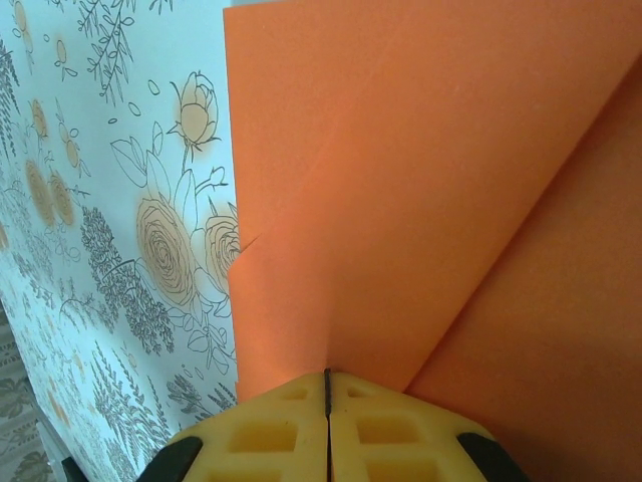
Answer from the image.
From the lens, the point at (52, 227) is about 9.0 inches away.
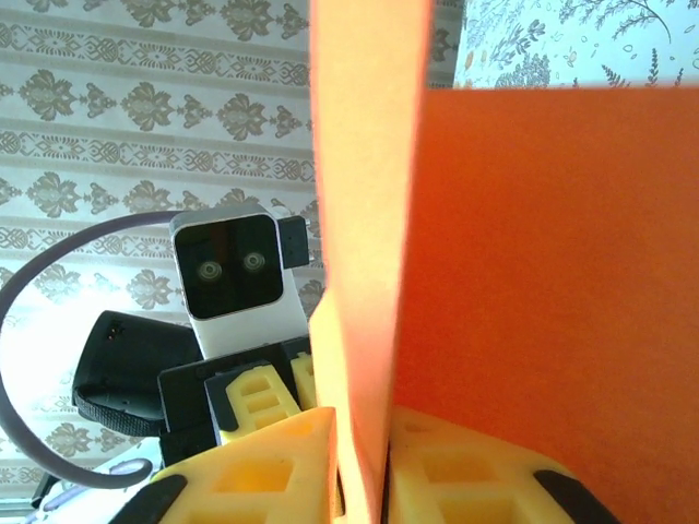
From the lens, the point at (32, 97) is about 23.1 inches away.
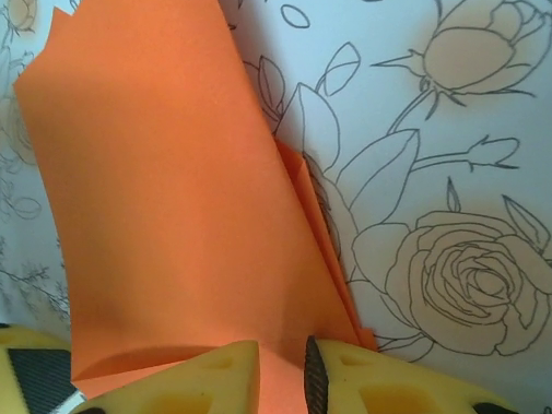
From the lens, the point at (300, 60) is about 3.3 inches away.
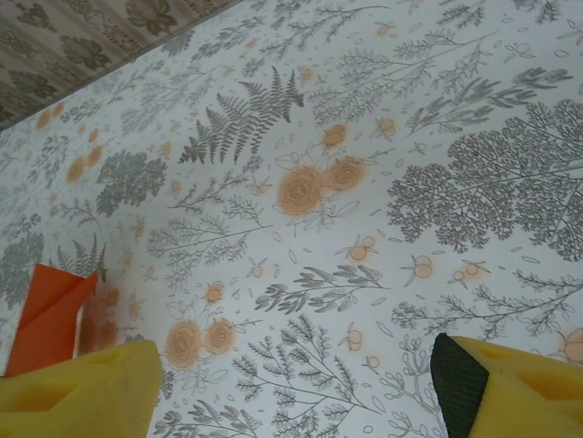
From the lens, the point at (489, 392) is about 2.7 inches away.
